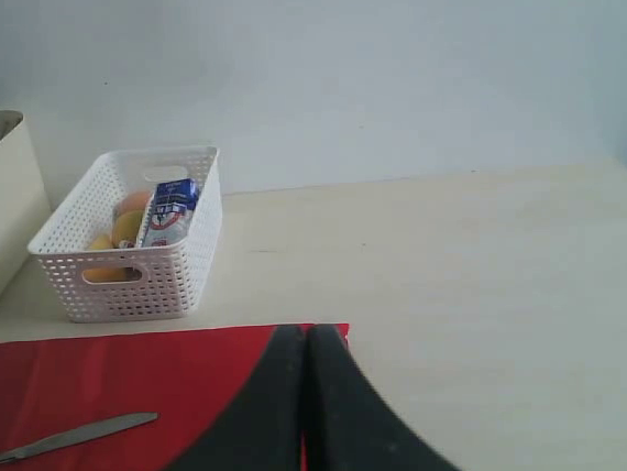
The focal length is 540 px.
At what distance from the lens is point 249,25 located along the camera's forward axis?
591 millimetres

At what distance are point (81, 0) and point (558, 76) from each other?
543mm

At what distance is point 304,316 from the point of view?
50.3 centimetres

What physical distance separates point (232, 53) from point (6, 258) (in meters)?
0.330

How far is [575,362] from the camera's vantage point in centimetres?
44.1

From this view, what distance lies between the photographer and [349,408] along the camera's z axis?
0.274 ft

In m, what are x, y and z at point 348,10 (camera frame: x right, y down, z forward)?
(0.038, -0.245, 0.586)

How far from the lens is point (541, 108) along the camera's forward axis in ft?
2.182

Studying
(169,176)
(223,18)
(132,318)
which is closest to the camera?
(132,318)

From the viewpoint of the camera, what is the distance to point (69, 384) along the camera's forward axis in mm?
445

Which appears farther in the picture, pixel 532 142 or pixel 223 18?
pixel 532 142

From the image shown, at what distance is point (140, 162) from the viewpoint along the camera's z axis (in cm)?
65.0

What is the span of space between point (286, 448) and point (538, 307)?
471mm

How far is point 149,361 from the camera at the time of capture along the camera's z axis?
0.459m

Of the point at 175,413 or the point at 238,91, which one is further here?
the point at 238,91

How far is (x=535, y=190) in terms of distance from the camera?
0.661m

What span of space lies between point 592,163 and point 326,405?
72.9 cm

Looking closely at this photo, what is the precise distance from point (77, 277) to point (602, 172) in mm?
617

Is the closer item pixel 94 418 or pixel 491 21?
pixel 94 418

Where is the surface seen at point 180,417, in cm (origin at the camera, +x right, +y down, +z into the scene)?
(-9.9, 13.6, 41.2)

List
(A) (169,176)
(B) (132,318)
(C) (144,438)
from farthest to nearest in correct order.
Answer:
(A) (169,176) > (B) (132,318) > (C) (144,438)

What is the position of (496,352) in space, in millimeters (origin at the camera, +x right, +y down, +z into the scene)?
(150, 96, 454)

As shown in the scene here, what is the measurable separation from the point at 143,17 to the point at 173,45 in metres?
0.042
